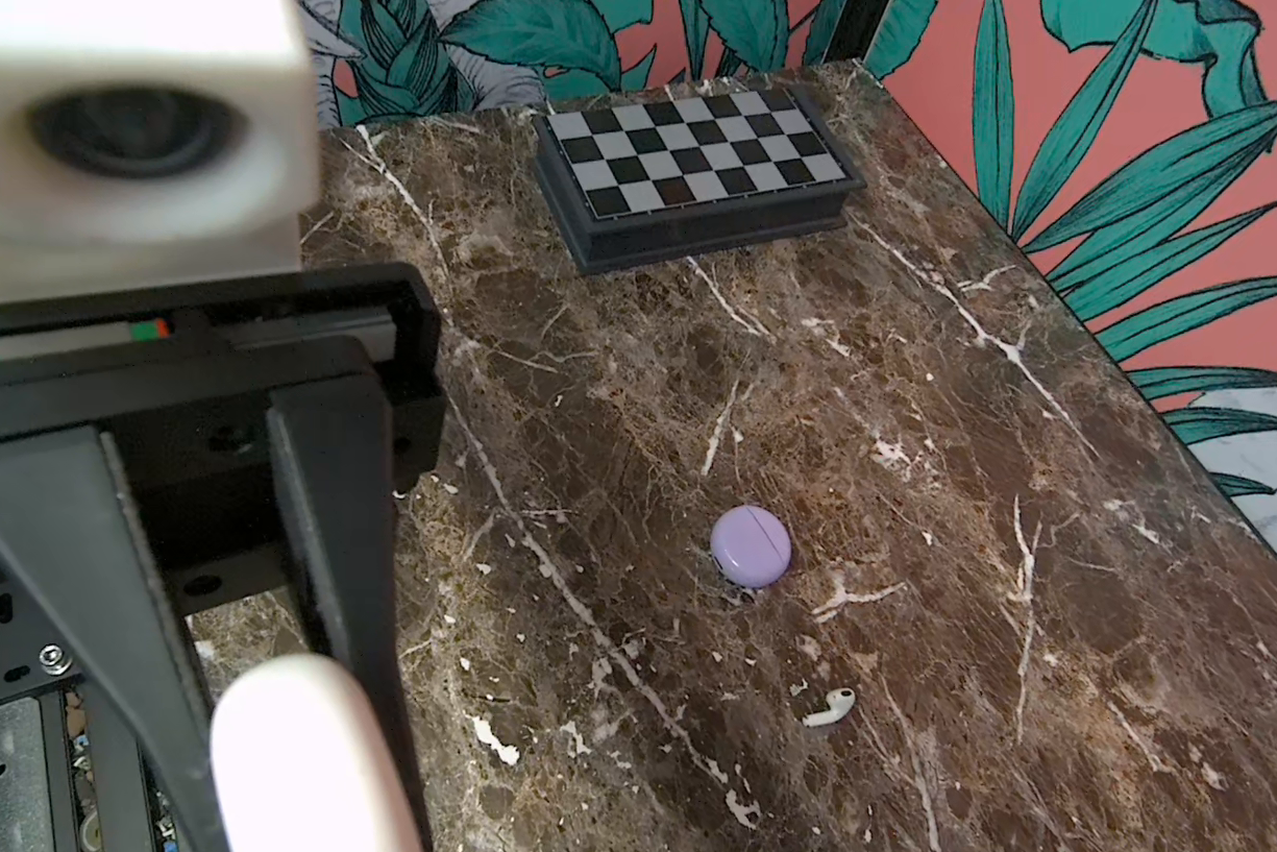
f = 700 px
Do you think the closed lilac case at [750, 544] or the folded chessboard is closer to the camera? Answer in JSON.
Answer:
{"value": "closed lilac case"}
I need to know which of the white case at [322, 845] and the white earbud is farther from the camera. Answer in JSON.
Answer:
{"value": "white earbud"}
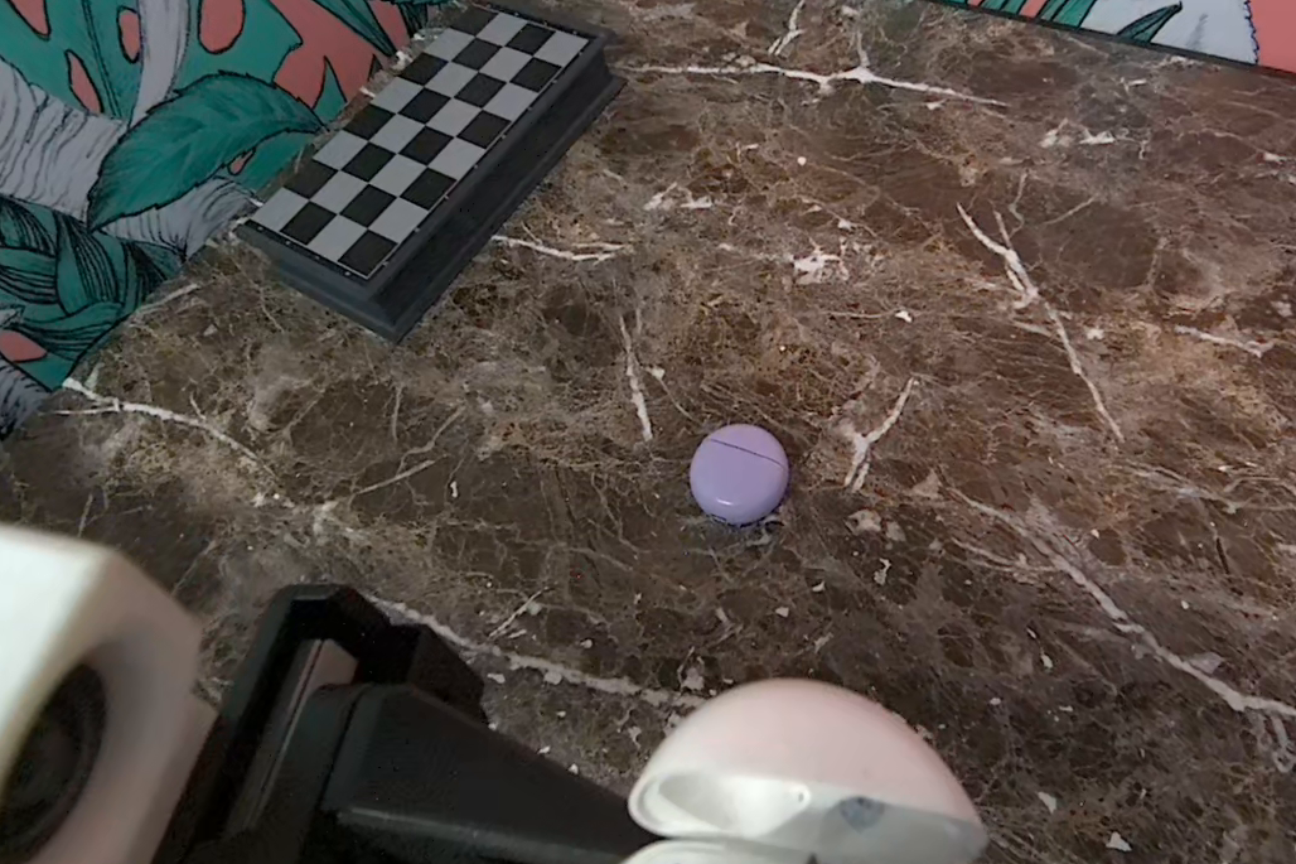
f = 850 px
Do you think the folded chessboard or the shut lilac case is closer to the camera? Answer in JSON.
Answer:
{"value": "shut lilac case"}
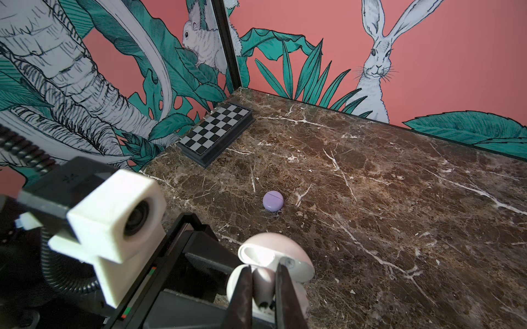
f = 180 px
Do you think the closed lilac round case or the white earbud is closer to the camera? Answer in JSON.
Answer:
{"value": "white earbud"}
